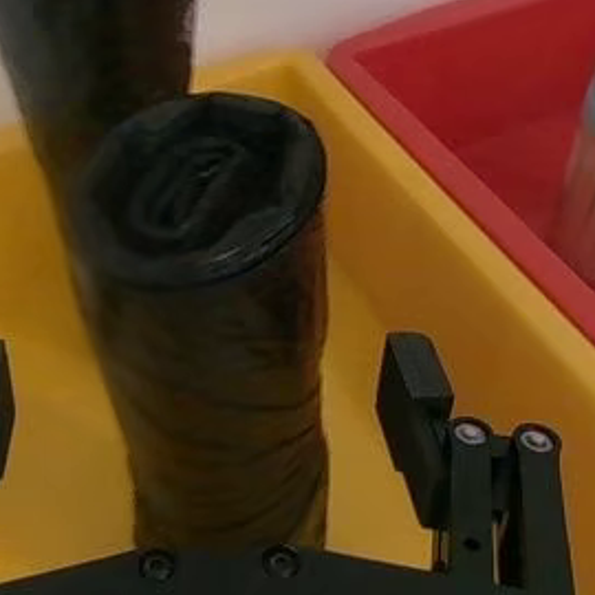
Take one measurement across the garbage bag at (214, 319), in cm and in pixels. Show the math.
Physical span ≈ 4.3 cm
Endpoints: (87, 321), (325, 319)
Apparent span = √((325 − 87)² + (321 − 319)²) = 238 px
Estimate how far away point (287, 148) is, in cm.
14.4
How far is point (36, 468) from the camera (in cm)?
29.4
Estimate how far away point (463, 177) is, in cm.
27.8
